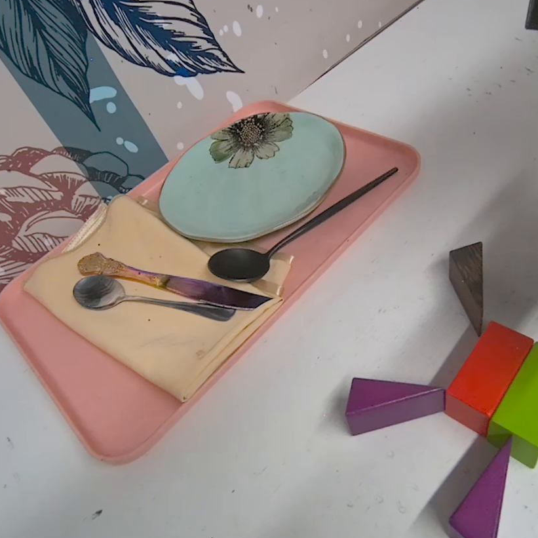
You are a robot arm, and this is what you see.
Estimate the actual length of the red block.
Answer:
6.4 cm.
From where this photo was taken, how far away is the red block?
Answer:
26.5 cm.
